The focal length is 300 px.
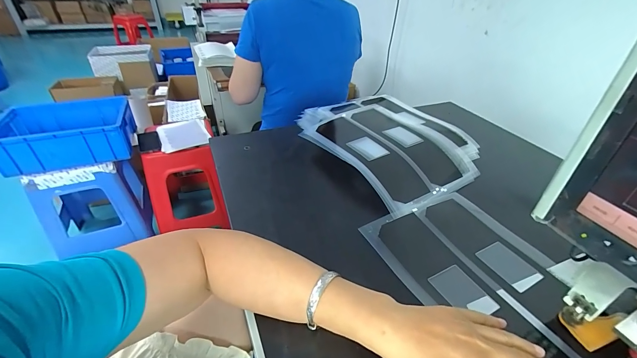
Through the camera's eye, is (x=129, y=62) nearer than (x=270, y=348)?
No

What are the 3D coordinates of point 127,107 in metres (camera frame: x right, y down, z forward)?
(-0.789, -0.296, 1.224)

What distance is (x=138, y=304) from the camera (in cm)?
26.0

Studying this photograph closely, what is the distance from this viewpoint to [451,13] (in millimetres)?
1283

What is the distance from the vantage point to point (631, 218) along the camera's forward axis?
21.6cm

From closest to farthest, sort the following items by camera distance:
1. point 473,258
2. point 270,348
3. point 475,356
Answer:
point 475,356 → point 270,348 → point 473,258

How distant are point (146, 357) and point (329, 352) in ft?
0.860

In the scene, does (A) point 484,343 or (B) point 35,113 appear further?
(B) point 35,113

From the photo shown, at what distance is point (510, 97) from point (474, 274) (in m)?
1.169

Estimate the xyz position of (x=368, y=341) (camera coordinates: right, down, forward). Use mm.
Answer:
(46, 151, 276)

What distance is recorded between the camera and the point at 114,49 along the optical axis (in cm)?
217.0

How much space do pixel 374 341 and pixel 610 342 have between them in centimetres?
26.0

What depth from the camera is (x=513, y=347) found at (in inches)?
11.31

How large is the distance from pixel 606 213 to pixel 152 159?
49.15 inches

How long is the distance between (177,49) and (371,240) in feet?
8.854

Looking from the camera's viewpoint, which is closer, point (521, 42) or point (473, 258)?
point (473, 258)

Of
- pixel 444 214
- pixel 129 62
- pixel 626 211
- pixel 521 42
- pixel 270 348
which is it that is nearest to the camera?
pixel 626 211

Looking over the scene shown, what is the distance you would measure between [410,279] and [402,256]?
33 mm

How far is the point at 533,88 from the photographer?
47.01 inches

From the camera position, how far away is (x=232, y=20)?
2074 mm

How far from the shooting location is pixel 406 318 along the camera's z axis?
287 mm

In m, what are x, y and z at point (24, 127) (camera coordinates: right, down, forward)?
(-1.075, -0.188, 1.084)

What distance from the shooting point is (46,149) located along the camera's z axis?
0.992 metres
